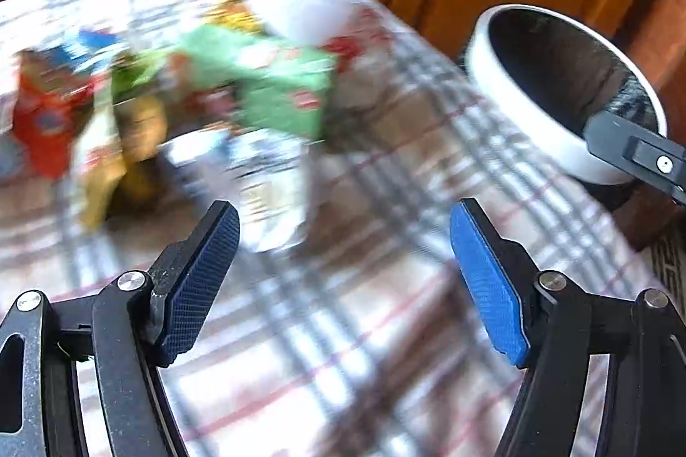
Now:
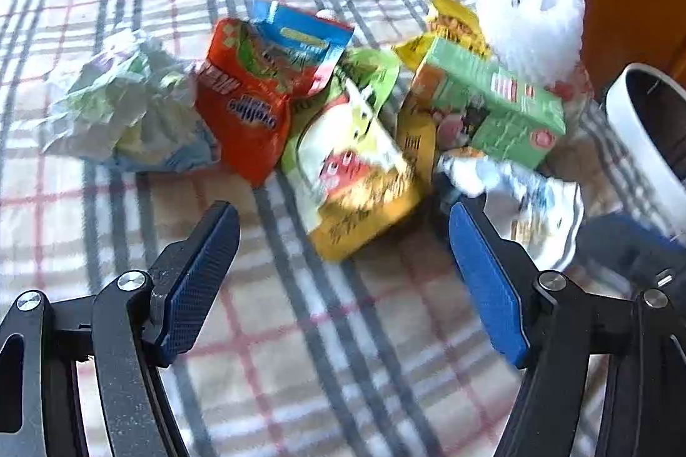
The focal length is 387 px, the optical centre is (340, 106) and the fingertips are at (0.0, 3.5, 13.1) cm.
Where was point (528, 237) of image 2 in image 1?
[262, 205]
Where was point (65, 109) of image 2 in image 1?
out of view
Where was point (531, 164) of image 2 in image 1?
[298, 129]
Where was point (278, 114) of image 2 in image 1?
[69, 121]
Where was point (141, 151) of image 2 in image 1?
out of view
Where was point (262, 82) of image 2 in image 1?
[52, 97]
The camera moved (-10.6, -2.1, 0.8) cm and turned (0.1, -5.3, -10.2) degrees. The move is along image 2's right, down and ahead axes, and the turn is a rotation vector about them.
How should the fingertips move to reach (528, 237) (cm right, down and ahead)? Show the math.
Match in image 1: (262, 205)
Lens distortion: too large to triangulate
Estimated depth ≈ 14.5 cm
Right of the camera ≈ 8.0 cm
Down from the camera ≈ 5.6 cm
Offset = (right, down, depth) - fingertips = (8.0, 5.6, 14.5) - (0.0, 3.5, 13.1) = (8.0, 2.1, 1.4) cm
Is that point where the fingertips would close? no
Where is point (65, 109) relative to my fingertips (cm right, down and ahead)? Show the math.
Match in image 1: out of view, so can't triangulate
Estimated depth ≈ 11.6 cm
Right of the camera ≈ -10.1 cm
Down from the camera ≈ 0.1 cm
Offset = (right, down, depth) - fingertips = (-10.1, 0.1, 11.6) - (0.0, 3.5, 13.1) = (-10.1, -3.4, -1.5) cm
Is that point where the fingertips would close? no
